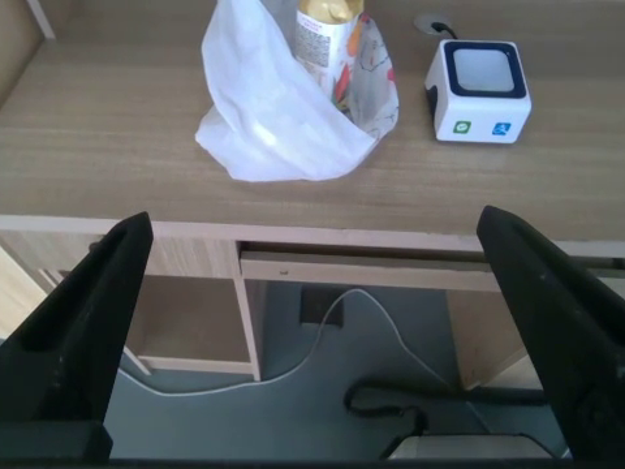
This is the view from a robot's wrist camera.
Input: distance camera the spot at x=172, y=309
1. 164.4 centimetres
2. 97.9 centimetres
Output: 2.
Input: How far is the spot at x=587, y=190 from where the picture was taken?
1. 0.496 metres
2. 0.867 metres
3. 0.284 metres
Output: 1.
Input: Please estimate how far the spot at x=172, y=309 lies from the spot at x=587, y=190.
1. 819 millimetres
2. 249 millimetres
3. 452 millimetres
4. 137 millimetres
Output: 1.
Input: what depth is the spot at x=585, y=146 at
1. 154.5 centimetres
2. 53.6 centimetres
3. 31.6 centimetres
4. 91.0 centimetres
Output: 2.
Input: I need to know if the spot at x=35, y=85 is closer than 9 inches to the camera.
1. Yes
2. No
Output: 2.
